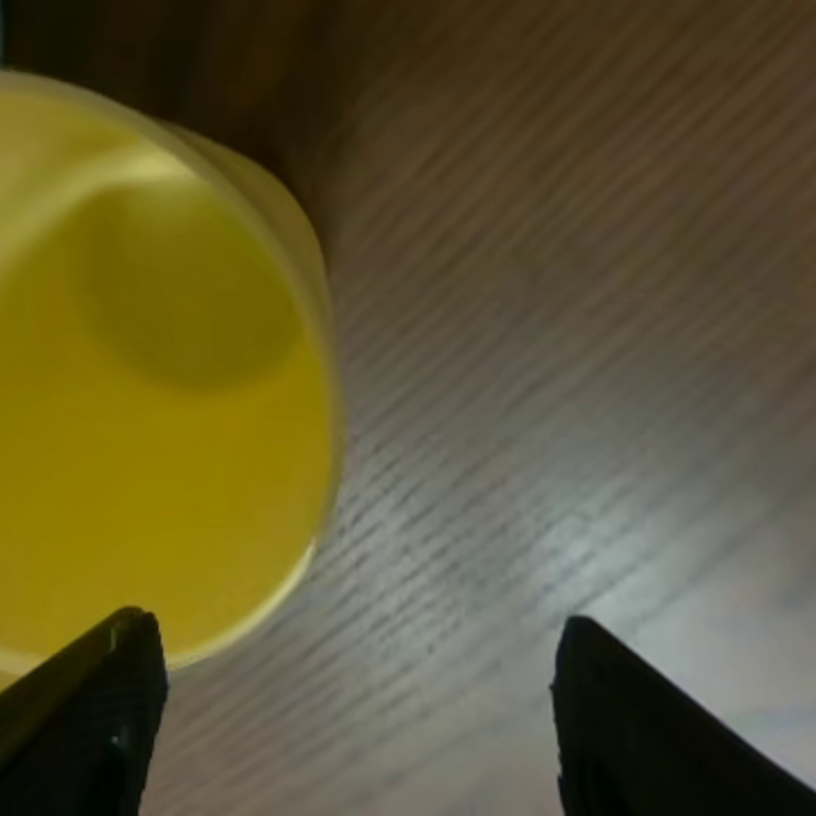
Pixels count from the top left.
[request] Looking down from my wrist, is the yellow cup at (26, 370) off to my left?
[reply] yep
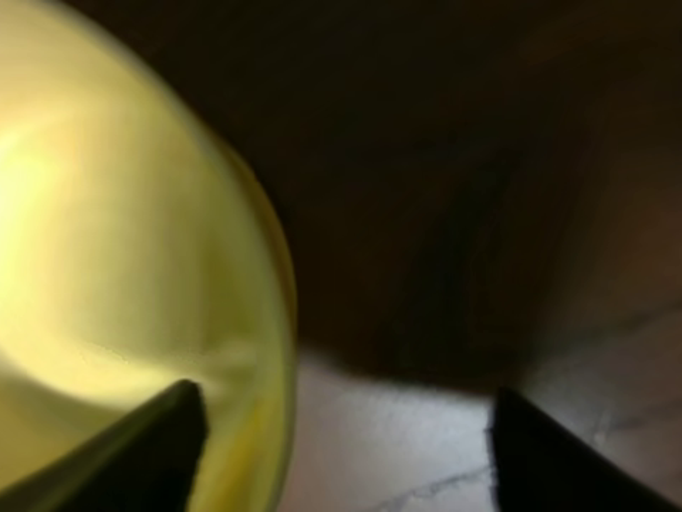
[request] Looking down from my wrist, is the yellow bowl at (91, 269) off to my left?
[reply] yep
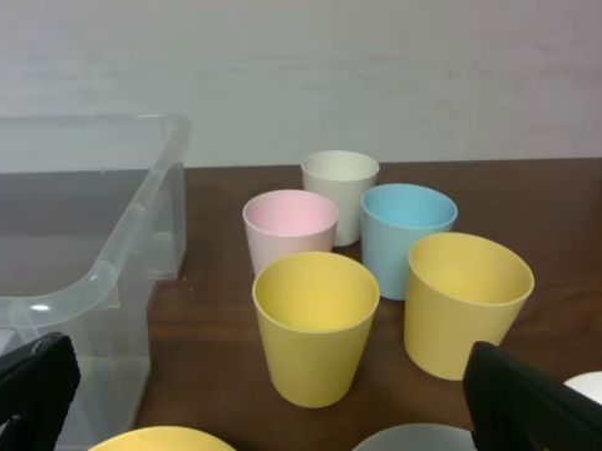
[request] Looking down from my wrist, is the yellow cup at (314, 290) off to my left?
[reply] nope
